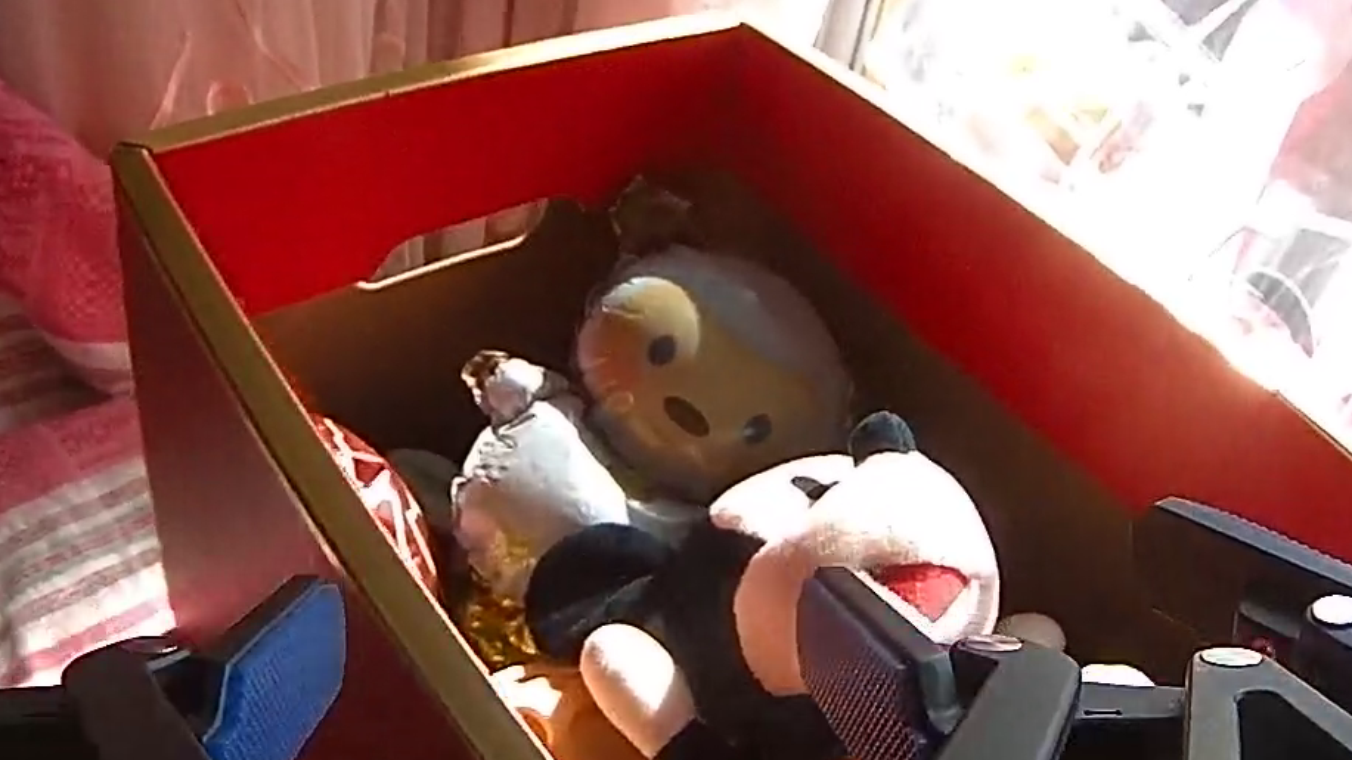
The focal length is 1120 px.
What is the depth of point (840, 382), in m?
0.390
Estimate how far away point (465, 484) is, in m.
0.370
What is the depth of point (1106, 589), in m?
0.338
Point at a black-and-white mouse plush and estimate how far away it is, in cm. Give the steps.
Location: (682, 635)
Edges: (616, 723), (924, 457)
Span in the image = √((924 − 616)² + (723 − 457)²) = 407 px
True span ≈ 10.8 cm
Depth = focal length × true span / span in the image = 1120 × 10.8 / 407 = 29.7 cm
